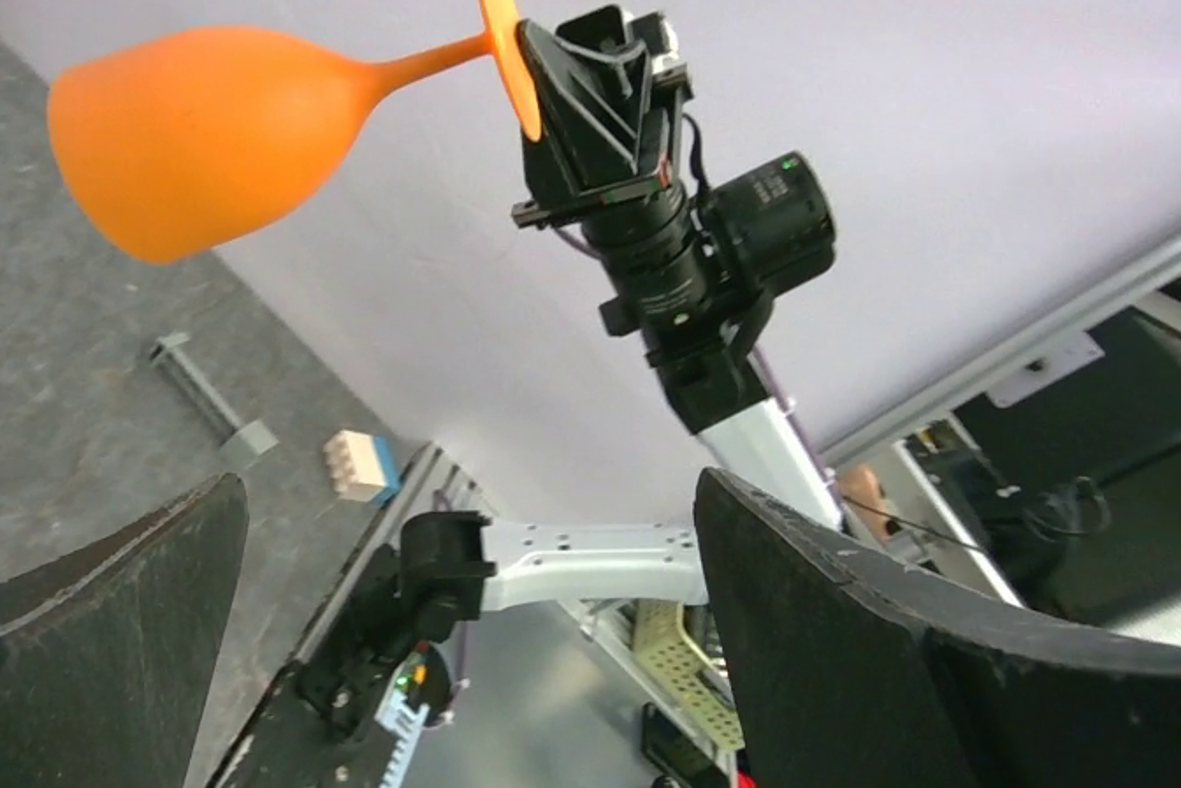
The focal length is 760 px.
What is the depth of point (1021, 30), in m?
0.651
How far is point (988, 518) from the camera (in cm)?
90.0
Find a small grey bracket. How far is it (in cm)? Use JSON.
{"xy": [245, 437], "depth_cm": 67.1}
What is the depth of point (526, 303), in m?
0.846
